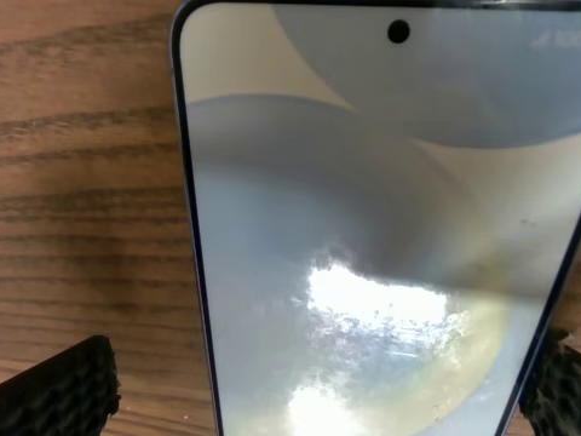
> Please compare the spot at (570, 206) and the spot at (155, 281) and say which is nearer to the camera.
(A) the spot at (570, 206)
(B) the spot at (155, 281)
A
> Which is nearer in depth, the spot at (248, 81) or the spot at (237, 407)?
(A) the spot at (248, 81)
(B) the spot at (237, 407)
A
> Guess how far the phone located at (404, 182) is from the lens.
(A) 2.1 inches
(B) 2.9 inches
(C) 1.4 inches
B
